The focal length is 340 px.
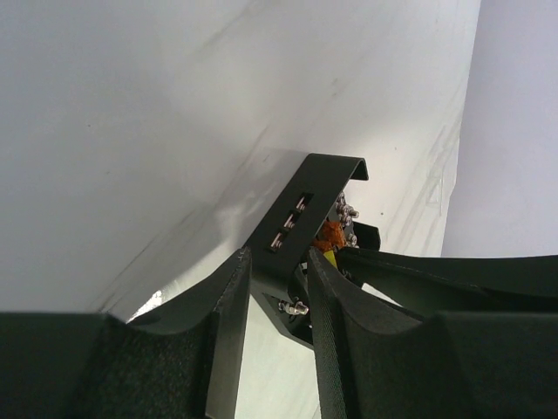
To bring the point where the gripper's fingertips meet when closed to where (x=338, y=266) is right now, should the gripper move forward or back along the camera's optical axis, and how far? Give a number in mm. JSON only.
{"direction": "forward", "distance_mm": 37}

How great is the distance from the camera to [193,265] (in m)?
0.14

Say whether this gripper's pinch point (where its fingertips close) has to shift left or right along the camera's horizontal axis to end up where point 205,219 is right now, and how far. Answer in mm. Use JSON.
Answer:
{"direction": "left", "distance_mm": 25}

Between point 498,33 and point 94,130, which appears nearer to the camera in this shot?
point 94,130

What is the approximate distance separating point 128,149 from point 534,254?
2.409 feet

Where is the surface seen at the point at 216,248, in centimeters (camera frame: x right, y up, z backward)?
(-2.8, -1.7, -15.4)

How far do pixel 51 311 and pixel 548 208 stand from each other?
72.4cm

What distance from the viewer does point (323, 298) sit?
3.65 inches

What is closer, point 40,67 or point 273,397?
point 40,67

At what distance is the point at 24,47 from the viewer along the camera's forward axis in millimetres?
84

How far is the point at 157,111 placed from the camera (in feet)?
0.38

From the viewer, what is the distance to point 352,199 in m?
0.27

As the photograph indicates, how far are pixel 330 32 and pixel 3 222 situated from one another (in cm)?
18.1

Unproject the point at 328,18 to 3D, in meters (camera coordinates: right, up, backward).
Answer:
(0.028, 0.108, -0.190)

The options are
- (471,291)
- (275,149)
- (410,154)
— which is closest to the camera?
(471,291)

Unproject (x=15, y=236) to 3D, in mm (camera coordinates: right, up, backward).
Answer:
(-71, -7, -91)

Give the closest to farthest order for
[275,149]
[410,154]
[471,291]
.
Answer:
[471,291] → [275,149] → [410,154]

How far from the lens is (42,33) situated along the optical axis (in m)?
0.09

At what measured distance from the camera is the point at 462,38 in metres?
0.47

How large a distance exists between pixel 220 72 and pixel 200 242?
7.0 centimetres

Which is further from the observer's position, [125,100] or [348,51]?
[348,51]

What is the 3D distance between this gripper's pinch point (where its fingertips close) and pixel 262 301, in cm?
4.0

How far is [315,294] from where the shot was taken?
4.35 inches

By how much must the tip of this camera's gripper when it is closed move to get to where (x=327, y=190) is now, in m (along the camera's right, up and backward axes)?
(0.031, 0.028, -0.025)

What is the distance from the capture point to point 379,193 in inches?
12.49

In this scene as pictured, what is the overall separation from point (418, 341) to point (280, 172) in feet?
0.49

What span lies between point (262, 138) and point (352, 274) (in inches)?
3.38
